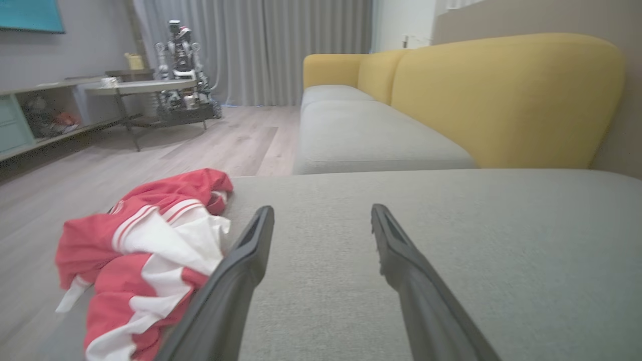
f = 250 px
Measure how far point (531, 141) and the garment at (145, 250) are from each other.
Roughly 88.5 centimeters.
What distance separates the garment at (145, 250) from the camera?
The depth is 23.9 centimeters.
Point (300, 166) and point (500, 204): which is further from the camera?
Point (300, 166) is the farther one.
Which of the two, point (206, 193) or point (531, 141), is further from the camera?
Farther: point (531, 141)
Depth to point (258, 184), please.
I'd estimate 49.5 centimeters.
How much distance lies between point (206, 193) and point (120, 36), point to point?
~327.2 centimeters
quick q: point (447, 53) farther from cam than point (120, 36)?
No
